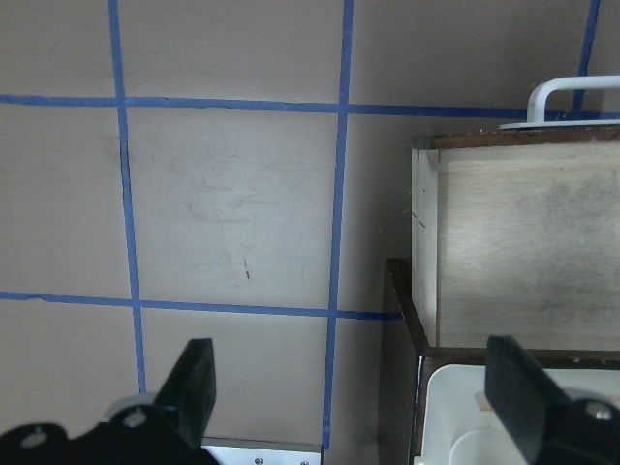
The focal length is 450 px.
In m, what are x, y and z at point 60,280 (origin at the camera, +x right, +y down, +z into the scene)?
(-0.309, 0.059, 0.544)

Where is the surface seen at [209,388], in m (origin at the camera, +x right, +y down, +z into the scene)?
(-0.033, 0.048, 0.139)

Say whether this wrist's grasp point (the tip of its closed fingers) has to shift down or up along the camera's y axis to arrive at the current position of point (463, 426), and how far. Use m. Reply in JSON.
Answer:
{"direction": "down", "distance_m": 0.097}

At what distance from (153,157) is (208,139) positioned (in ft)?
0.217

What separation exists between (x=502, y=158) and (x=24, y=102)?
49.0cm

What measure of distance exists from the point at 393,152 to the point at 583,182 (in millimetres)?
185

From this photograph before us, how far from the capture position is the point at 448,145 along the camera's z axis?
0.969ft

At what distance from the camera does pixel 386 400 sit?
1.608ft

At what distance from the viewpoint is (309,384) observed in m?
0.562

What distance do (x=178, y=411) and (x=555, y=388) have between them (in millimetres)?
91

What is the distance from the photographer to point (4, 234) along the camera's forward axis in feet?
1.746

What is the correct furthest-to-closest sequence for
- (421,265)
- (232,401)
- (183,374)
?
(232,401)
(421,265)
(183,374)

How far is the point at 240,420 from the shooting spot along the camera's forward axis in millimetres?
581

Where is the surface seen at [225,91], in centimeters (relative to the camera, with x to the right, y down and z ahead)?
(-9.7, -14.7, 47.6)

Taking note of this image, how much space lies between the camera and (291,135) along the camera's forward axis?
48.4cm

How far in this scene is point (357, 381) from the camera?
557 mm

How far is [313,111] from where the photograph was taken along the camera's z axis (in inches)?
18.74

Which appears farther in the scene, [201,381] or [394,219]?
[394,219]

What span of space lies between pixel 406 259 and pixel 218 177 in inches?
8.99

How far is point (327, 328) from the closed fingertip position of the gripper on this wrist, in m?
0.390

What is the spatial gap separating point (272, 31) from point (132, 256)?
297mm

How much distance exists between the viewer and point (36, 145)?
50.2cm

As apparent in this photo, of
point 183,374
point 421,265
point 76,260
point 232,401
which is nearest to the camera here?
point 183,374

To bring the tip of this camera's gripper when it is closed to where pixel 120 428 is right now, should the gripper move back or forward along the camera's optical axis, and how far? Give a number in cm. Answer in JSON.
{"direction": "back", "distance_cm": 6.5}

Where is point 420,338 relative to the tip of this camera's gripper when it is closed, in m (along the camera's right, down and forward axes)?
(0.065, 0.041, 0.176)

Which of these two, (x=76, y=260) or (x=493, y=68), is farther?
(x=76, y=260)

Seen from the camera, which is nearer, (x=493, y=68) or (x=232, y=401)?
(x=493, y=68)
